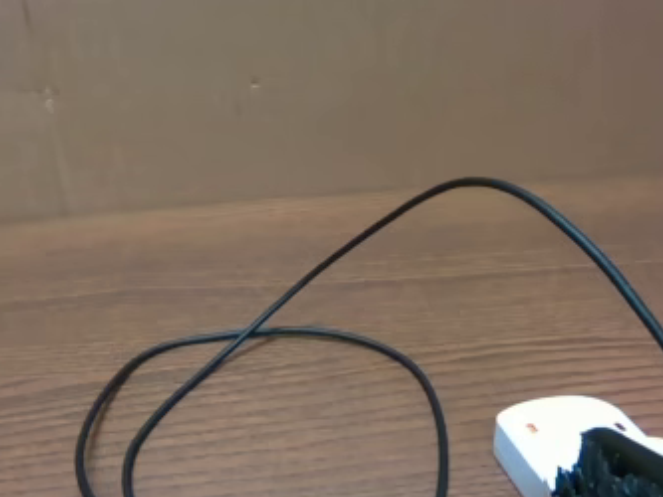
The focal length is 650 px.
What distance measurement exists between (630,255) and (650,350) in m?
0.124

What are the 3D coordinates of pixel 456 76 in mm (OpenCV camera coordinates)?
(114, -159, 606)

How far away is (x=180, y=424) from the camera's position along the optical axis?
35.9cm

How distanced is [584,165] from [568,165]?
1.6 cm

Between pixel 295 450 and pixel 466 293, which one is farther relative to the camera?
pixel 466 293

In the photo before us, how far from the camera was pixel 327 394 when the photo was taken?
38.1cm

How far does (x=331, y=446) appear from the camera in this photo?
1.131ft

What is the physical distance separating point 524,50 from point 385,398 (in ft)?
1.238

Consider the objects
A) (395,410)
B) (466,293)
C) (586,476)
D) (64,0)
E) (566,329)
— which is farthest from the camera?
(64,0)

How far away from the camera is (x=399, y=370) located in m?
0.399

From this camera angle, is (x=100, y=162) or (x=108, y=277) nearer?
(x=108, y=277)

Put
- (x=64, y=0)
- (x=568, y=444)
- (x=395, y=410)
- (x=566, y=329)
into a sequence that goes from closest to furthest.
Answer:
(x=568, y=444), (x=395, y=410), (x=566, y=329), (x=64, y=0)

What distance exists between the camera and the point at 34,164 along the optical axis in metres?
0.590

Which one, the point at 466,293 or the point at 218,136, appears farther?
the point at 218,136

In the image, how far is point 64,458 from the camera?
1.105 feet

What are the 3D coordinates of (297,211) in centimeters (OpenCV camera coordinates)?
(-3.3, -3.5, 60.5)

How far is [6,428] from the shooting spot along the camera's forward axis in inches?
14.02

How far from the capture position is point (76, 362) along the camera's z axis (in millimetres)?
407

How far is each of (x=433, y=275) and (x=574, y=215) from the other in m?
0.165

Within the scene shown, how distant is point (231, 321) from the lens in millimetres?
449

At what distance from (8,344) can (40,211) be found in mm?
223

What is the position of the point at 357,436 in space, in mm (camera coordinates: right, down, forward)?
(13, 100, 351)

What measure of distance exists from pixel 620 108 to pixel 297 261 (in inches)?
13.97
